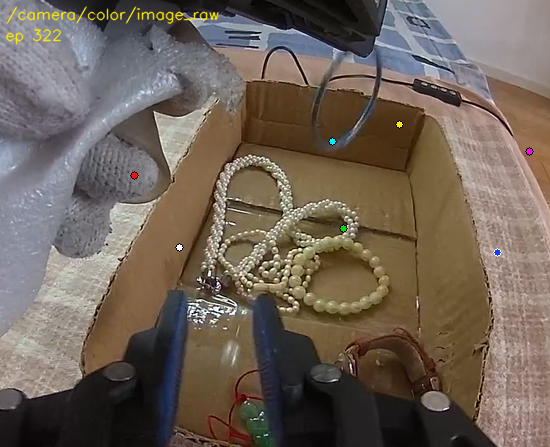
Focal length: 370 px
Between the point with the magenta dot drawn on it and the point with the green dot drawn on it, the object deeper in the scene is the point with the magenta dot drawn on it.
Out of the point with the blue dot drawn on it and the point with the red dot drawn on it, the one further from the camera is the point with the blue dot drawn on it.
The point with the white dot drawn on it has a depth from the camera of 22.2 cm.
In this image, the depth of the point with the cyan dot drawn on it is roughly 31.5 cm.
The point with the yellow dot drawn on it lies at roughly 29.6 cm from the camera.
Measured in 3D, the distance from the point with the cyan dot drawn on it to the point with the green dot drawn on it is 8.8 cm.
